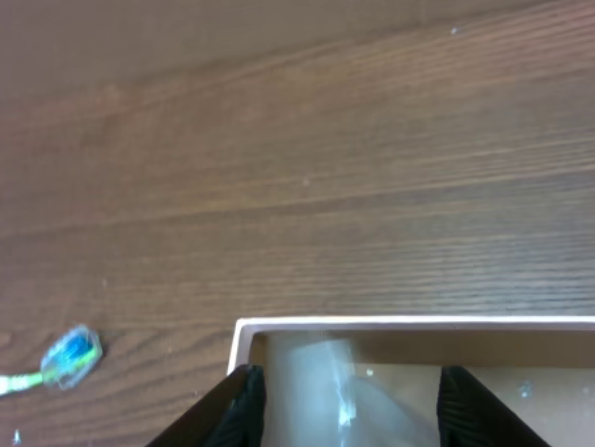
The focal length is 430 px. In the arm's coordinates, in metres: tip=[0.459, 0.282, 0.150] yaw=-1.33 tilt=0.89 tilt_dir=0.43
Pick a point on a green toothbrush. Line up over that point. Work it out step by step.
Green toothbrush: pixel (68, 361)
Where the gripper would land: (409, 415)
Offset right in the picture ~ -0.231 m
Offset up in the picture ~ 0.035 m
Picture right, in the arm's axes = (cos(yaw), sin(yaw)) = (cos(-1.33), sin(-1.33)) = (0.238, -0.971)
Picture up, in the arm's axes = (-sin(yaw), cos(yaw)) = (0.971, 0.238)
Move = offset right * picture right + offset up * picture up = -0.231 * (0.238, -0.971) + 0.035 * (0.971, 0.238) = (-0.021, 0.233) m
Target = tip + move = (0.459, 0.282) + (-0.021, 0.233) = (0.438, 0.515) m
Length of the move = sqrt((-0.021)**2 + 0.233**2) = 0.234 m
Lined up before the move (within 0.02 m)? 0.234 >= 0.02, so no
